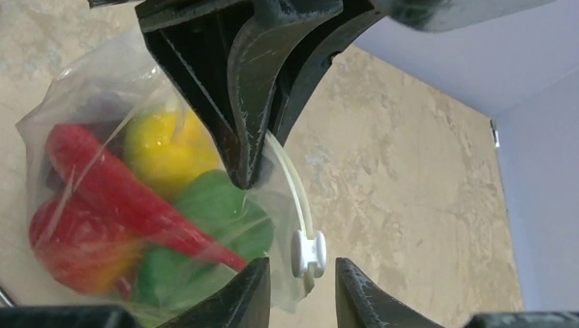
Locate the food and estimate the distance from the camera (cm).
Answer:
(167, 161), 24.4 cm

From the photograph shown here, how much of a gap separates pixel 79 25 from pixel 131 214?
27.8cm

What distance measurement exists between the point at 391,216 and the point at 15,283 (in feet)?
1.256

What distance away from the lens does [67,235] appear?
0.242m

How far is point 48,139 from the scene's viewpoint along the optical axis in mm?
255

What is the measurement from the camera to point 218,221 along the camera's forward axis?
0.221 metres

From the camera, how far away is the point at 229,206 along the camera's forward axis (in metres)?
0.222

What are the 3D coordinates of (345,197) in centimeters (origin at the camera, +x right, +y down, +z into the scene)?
(6.5, 3.9, 48.8)

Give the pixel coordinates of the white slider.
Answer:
[308,252]

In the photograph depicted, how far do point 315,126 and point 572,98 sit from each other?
428mm

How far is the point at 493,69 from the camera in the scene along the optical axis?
0.658 metres

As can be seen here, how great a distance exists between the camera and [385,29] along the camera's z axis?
61.6 centimetres

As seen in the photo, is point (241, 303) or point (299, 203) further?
point (299, 203)

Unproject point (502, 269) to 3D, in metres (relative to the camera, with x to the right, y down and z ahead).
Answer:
(0.299, 0.148, 0.574)

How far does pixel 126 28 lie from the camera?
440 millimetres

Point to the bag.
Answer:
[74,106]

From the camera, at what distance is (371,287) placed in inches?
4.10

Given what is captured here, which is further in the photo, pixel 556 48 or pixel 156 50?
pixel 556 48

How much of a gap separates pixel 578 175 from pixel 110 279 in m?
0.615

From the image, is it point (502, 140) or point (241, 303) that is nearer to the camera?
point (241, 303)
